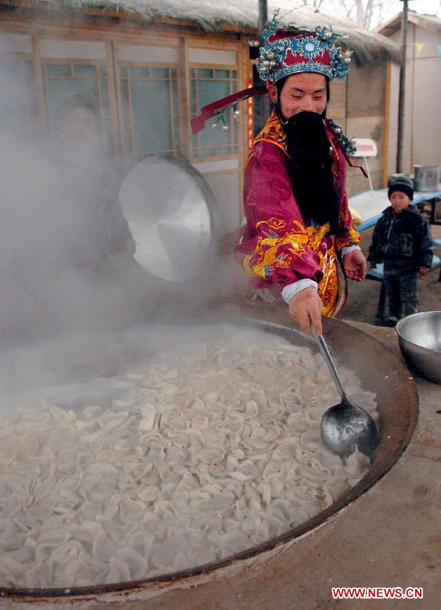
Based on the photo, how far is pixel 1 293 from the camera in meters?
3.54

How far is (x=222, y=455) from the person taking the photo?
197 cm

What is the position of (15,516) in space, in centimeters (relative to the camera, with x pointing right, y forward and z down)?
(-68, 171, 70)

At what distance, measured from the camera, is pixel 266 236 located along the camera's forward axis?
221 cm

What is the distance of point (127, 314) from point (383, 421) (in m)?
1.86

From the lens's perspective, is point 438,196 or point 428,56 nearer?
point 438,196

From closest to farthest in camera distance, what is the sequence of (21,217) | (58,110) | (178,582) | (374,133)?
1. (178,582)
2. (21,217)
3. (58,110)
4. (374,133)

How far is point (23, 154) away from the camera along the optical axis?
4.01 metres

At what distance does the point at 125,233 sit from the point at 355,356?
2.54 metres

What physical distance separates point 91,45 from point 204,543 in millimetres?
5124

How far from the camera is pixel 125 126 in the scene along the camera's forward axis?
5.77 m

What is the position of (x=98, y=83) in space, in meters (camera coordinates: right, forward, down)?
(-1.26, 5.32, -2.29)

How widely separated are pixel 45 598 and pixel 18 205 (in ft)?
10.7

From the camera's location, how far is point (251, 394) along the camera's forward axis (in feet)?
7.93

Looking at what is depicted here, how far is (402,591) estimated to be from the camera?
141 centimetres

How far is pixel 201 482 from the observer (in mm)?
1826

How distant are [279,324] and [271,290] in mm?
254

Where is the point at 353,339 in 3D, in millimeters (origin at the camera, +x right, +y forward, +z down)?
(645, 2500, 170)

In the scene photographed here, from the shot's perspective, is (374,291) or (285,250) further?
(374,291)

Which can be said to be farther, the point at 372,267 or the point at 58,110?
the point at 372,267

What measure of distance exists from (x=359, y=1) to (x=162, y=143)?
3270 cm

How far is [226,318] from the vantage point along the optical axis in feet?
10.3

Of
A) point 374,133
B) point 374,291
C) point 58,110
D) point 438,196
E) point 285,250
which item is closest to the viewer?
point 285,250
